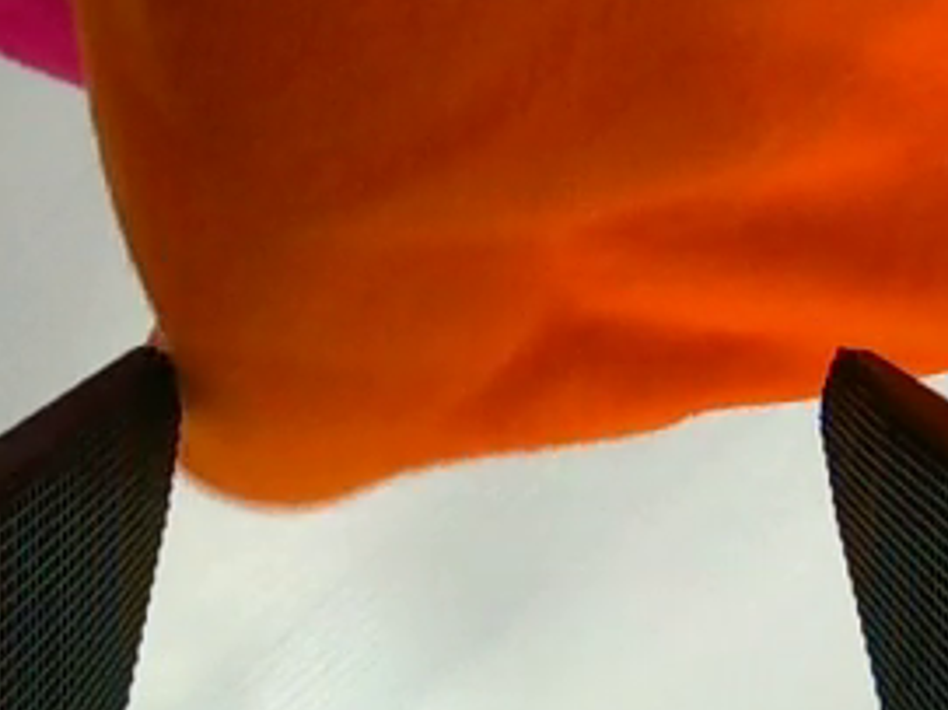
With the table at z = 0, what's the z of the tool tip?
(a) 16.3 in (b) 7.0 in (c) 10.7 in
(b) 7.0 in
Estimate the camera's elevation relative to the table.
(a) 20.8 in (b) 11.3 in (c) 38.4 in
(b) 11.3 in
